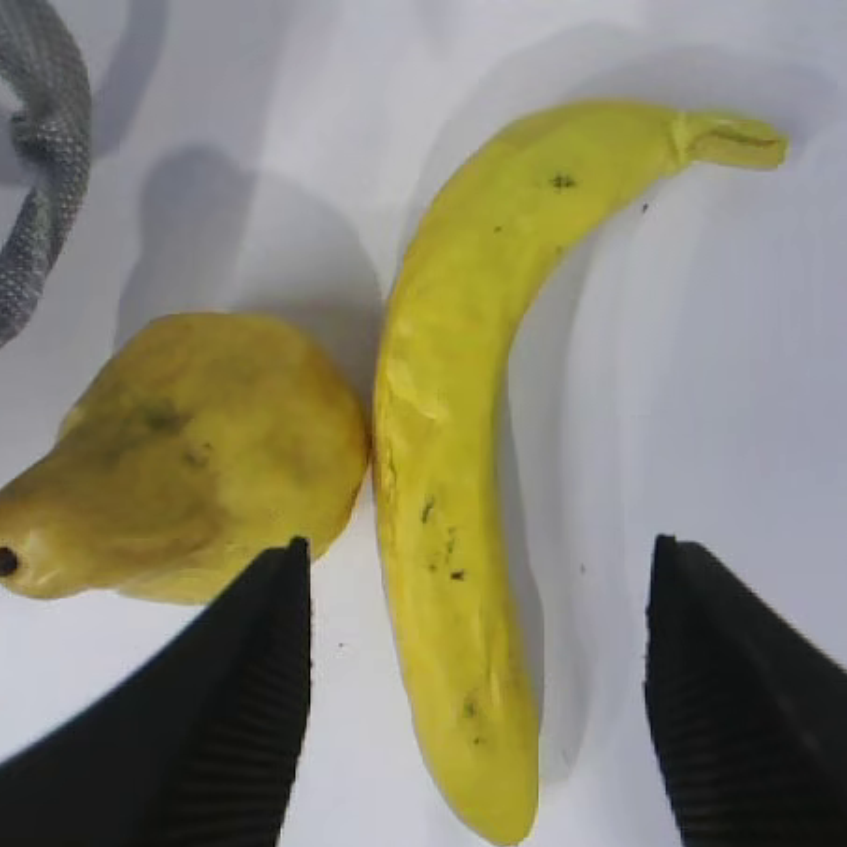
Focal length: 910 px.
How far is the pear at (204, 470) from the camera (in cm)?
20.9
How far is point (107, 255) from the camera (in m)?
0.259
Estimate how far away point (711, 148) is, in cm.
22.6
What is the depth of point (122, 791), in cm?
6.8
